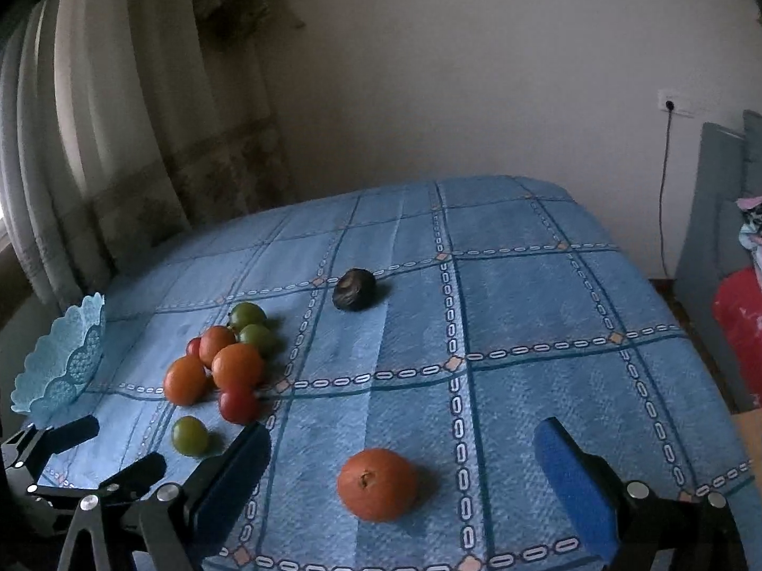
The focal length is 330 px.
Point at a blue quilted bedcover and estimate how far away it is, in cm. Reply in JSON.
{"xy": [512, 315], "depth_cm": 23.8}
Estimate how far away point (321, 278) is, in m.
0.33
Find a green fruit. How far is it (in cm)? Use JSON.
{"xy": [191, 439], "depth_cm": 18.0}
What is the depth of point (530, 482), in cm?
14.6
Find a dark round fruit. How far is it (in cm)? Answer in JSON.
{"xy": [353, 293], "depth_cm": 27.0}
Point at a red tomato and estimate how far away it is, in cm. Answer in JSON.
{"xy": [238, 404], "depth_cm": 20.0}
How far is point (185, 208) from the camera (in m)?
0.64
